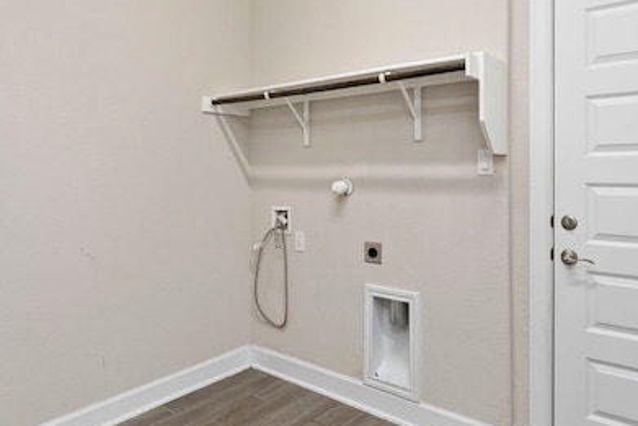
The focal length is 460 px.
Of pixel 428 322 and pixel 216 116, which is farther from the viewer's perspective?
pixel 216 116

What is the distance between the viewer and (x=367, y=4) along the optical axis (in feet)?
7.65

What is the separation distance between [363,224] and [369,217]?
0.19 feet

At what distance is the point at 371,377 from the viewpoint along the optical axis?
250cm

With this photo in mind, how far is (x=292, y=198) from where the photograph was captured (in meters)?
2.82

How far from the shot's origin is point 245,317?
3.10 m

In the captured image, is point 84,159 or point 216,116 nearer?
point 84,159

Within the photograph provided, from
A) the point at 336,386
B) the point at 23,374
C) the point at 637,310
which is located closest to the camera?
the point at 637,310

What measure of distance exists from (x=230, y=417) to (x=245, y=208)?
1184mm

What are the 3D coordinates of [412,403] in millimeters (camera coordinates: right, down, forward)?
(461, 916, 2348)

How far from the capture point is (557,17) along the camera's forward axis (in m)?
1.76

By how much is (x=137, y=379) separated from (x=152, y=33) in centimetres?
182

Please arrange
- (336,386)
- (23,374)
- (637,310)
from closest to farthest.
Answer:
(637,310) → (23,374) → (336,386)

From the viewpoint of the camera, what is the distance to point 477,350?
2122 mm

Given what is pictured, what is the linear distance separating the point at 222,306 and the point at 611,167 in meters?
2.25

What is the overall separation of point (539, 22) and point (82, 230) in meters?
2.29

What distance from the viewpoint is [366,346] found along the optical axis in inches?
98.9

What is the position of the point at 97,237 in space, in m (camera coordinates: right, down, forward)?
(-1.08, 0.11, 2.39)

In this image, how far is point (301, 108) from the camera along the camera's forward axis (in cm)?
268

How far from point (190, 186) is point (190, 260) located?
42 centimetres

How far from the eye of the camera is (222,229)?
292 cm

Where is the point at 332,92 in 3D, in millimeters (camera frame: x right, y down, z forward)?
(71, -628, 2336)

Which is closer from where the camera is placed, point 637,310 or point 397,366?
point 637,310
